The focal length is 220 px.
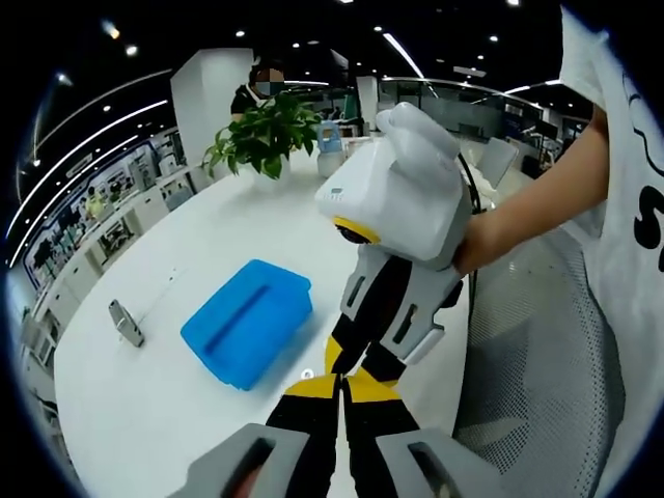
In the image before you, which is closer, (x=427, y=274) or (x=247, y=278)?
(x=427, y=274)

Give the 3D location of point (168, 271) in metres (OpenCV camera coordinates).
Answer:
(-0.437, 0.007, 0.417)

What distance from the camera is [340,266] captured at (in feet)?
1.221

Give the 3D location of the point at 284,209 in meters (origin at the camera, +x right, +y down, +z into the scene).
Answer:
(-0.161, -0.162, 0.566)

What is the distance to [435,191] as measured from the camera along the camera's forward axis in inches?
3.55

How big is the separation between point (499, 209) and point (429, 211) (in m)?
0.100

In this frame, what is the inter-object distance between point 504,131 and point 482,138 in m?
0.672

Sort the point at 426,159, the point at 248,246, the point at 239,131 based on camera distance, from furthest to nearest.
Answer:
1. the point at 239,131
2. the point at 248,246
3. the point at 426,159

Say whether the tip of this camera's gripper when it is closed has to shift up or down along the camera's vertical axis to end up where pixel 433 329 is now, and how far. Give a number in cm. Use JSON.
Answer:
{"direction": "up", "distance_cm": 2.2}

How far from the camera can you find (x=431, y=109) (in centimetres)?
408.7

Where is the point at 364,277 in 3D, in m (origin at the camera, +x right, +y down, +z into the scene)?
(0.016, 0.007, 0.166)

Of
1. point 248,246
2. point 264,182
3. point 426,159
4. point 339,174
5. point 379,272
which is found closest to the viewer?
point 426,159

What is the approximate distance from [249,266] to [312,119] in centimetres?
53.8

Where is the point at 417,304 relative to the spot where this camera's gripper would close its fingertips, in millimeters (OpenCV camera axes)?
(41, -37, 11)

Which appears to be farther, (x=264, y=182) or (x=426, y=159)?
(x=264, y=182)

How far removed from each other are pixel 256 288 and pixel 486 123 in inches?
235.45

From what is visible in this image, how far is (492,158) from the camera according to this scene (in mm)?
809

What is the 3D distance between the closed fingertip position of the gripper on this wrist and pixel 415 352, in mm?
41

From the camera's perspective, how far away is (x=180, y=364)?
0.787 ft

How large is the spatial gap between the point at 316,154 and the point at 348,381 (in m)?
1.171

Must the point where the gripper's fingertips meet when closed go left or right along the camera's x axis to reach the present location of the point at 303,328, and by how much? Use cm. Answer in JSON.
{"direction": "left", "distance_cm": 5.8}

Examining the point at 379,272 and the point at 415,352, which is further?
the point at 379,272

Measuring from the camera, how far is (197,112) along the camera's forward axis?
174.7 cm

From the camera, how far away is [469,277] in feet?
1.060

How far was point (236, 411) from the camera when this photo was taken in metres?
0.197

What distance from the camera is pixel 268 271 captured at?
12.60 inches

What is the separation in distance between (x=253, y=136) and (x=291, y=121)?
12.1 cm
